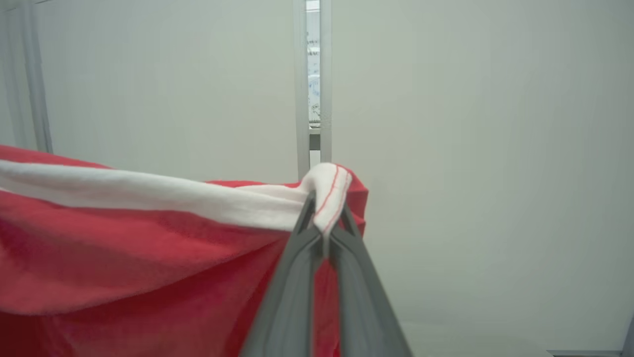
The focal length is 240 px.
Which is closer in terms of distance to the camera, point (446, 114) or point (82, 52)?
point (446, 114)

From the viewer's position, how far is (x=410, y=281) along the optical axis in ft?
2.402

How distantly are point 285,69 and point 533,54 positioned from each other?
0.676 m

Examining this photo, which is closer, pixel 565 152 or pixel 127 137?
pixel 565 152

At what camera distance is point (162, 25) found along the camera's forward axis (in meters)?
0.738

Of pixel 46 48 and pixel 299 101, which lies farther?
pixel 46 48

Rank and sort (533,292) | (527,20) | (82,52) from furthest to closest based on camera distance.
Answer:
(82,52), (533,292), (527,20)

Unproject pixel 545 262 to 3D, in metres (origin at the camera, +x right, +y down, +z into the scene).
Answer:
(0.653, 0.242, 0.672)

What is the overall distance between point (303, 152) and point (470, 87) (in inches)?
19.54

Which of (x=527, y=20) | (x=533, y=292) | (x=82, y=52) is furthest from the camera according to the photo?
(x=82, y=52)

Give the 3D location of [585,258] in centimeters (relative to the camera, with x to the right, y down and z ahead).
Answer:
(76.6, 23.2, 65.8)

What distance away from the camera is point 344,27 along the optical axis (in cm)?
68.5

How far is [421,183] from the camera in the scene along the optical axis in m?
0.690

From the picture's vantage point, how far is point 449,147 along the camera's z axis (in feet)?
2.214

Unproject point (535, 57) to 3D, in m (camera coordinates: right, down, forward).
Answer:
(0.584, -0.319, 0.626)

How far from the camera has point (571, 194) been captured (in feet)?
2.118

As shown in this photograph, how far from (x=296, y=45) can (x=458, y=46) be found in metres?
0.445

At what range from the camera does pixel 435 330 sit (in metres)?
0.455

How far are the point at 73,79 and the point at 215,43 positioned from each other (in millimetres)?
549

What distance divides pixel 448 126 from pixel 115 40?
3.498 feet

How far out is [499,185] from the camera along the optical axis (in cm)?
66.5

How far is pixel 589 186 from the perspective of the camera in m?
0.639

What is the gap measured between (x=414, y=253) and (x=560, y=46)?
685mm
